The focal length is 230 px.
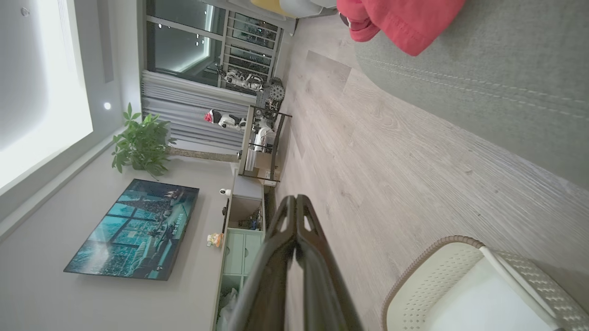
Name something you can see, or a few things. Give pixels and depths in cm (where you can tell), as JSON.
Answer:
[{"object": "wall-hung screen", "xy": [134, 230], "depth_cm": 202.5}, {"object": "dark window", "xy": [184, 42]}, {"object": "leafy potted plant", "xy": [143, 145], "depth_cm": 278.8}, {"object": "pale green cabinet", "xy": [241, 257], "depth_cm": 179.4}]

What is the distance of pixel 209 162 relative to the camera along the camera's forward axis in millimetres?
3314

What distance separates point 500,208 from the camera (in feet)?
1.440

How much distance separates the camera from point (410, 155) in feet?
2.291

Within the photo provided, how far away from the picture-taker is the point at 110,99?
3.257 meters

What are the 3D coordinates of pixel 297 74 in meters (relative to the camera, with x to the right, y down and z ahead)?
(0.038, -1.016, 2.554)

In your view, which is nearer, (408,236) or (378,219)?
(408,236)

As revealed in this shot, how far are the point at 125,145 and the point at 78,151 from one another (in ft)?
2.304

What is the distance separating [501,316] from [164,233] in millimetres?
2310

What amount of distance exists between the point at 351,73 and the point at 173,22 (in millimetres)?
3364

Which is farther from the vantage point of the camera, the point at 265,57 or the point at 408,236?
the point at 265,57

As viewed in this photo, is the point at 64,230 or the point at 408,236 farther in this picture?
the point at 64,230

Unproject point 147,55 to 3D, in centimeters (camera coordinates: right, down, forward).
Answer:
(-222.3, -169.1, 345.3)

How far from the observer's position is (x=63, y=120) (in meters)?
2.682

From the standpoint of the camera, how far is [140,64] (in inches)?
129.67

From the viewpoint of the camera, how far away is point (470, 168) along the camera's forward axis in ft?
1.673

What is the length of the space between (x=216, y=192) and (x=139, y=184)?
2.657 ft

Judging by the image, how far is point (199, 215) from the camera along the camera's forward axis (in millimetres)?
2442
